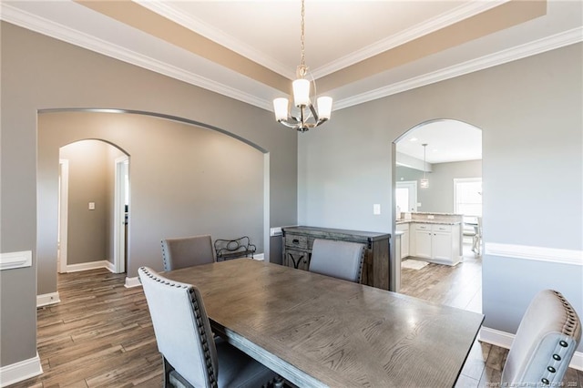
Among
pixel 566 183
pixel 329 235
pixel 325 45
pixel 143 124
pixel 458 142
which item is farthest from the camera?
pixel 458 142

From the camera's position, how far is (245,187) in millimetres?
5754

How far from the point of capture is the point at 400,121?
316 cm

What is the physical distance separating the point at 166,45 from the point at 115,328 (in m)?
2.90

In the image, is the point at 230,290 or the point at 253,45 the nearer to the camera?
the point at 230,290

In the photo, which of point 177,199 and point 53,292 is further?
point 177,199

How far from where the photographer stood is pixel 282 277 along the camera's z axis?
2061 mm

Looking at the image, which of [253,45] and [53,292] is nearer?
[253,45]

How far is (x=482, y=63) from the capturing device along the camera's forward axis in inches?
101

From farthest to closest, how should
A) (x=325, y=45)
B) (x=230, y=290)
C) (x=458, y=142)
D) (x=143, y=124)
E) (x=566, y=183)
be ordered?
1. (x=458, y=142)
2. (x=143, y=124)
3. (x=325, y=45)
4. (x=566, y=183)
5. (x=230, y=290)

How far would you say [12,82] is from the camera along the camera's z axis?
6.40 feet

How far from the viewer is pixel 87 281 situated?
450 centimetres

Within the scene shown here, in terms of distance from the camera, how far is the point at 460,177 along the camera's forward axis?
360 inches

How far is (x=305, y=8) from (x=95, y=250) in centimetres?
573

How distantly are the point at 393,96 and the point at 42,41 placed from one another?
3.33 metres

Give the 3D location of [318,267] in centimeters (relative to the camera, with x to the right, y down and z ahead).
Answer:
(23, 63, 234)

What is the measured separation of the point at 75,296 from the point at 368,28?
5.03 meters

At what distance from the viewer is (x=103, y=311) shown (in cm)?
334

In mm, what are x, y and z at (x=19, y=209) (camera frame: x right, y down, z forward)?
(-2008, 118, 1993)

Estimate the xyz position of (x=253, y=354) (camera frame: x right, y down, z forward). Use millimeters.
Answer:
(-161, 686, 1152)

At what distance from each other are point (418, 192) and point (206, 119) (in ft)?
29.8

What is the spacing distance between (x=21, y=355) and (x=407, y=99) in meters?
4.21

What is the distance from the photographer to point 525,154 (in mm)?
2412
